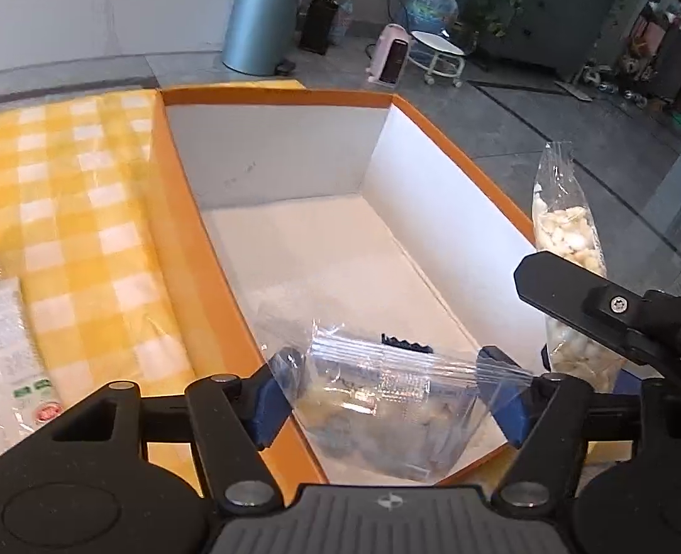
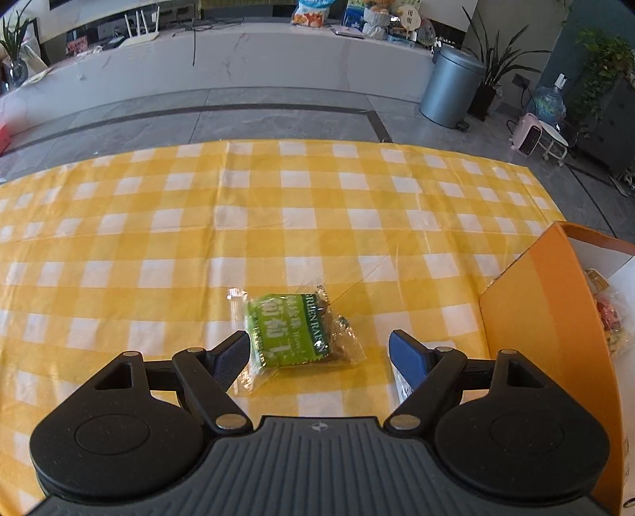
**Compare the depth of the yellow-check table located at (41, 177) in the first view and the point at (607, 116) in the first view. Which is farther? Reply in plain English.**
The point at (607, 116) in the first view is deeper.

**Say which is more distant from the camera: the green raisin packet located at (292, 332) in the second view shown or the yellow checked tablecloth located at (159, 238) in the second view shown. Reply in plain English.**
The yellow checked tablecloth is further away.

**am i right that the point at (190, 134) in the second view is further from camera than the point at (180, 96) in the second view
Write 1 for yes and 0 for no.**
0

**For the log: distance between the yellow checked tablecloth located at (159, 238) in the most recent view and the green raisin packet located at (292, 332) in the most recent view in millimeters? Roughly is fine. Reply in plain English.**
approx 147 mm

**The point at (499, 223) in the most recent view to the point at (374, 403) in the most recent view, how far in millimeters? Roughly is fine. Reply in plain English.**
~258 mm

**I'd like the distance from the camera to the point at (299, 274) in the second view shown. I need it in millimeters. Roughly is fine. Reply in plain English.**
Estimated at 229 mm.

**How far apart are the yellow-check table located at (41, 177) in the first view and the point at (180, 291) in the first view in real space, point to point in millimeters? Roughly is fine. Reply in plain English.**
I'd say 208 mm.

